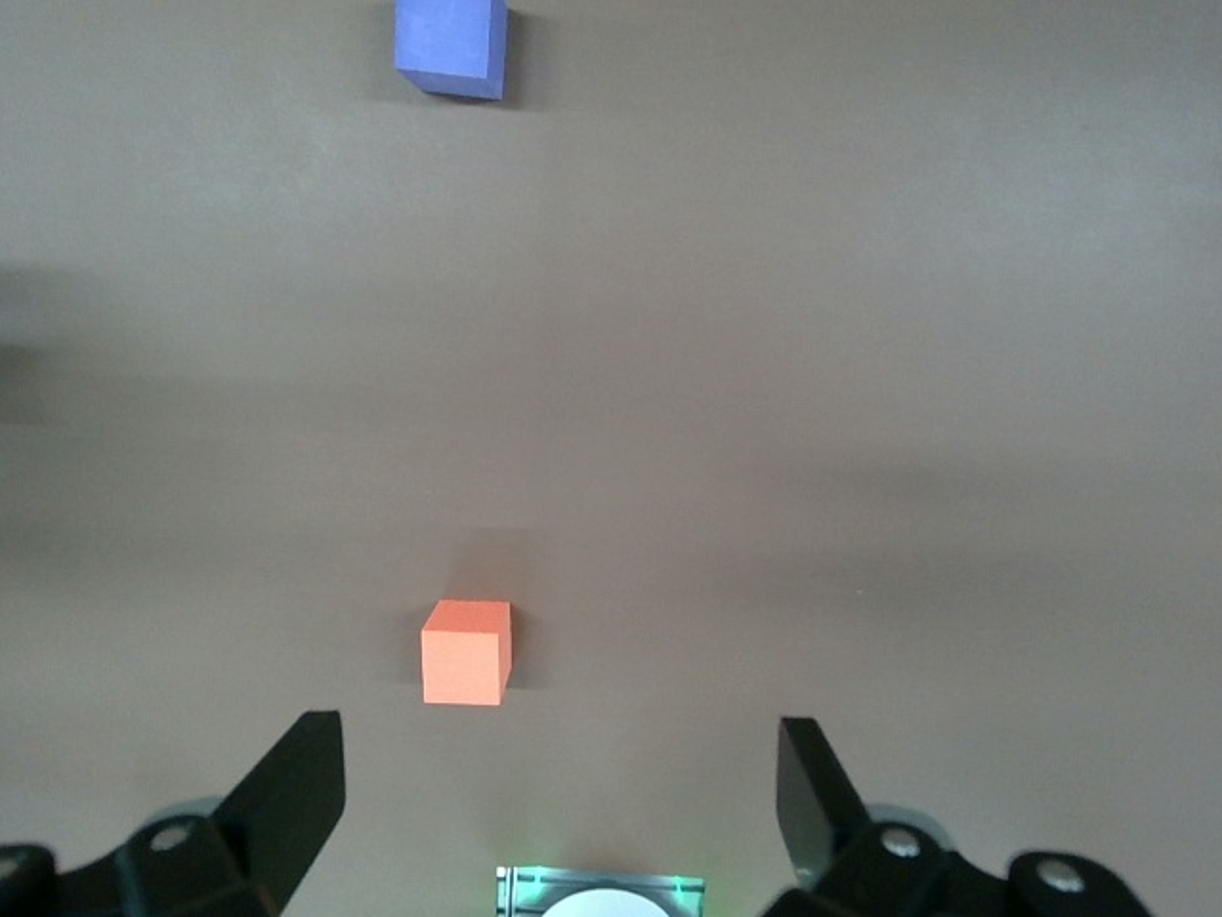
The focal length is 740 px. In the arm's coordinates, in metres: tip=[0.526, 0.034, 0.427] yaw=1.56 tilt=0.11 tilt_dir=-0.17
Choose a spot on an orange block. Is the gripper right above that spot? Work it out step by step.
Orange block: at (464, 639)
Where the gripper would land: (606, 414)
Gap right in the image ≈ -0.111 m
Gap up in the image ≈ -0.166 m
Image right, in the arm's axes = (cos(yaw), sin(yaw)) = (cos(1.56), sin(1.56)) = (0.011, 1.000)
Image up, in the arm's axes = (-sin(yaw), cos(yaw)) = (-1.000, 0.011)
Move = gap right × image right + gap up × image up = -0.111 × (0.011, 1.000) + (-0.166) × (-1.000, 0.011) = (0.165, -0.113) m
Goal = tip + move = (0.526, 0.034) + (0.165, -0.113) = (0.691, -0.079) m
Distance to move = √(0.165² + (-0.113)²) = 0.200 m
Lined up (within 0.02 m)? 0.200 ≥ 0.02, so no
